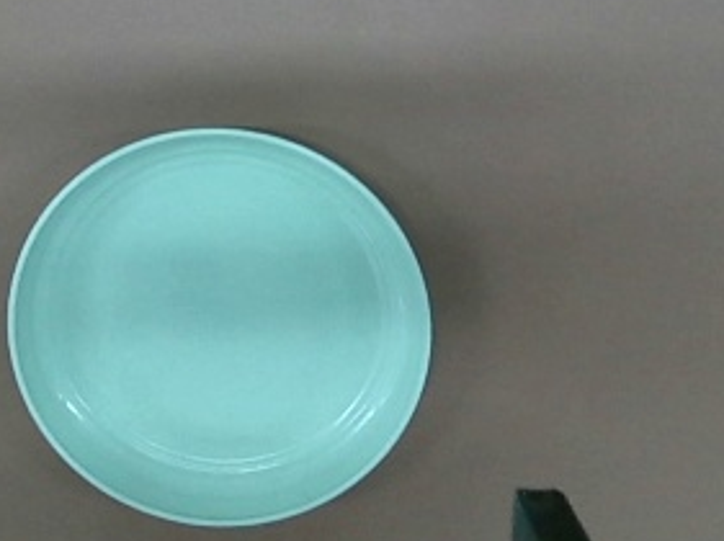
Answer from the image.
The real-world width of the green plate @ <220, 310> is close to 19.4 centimeters.
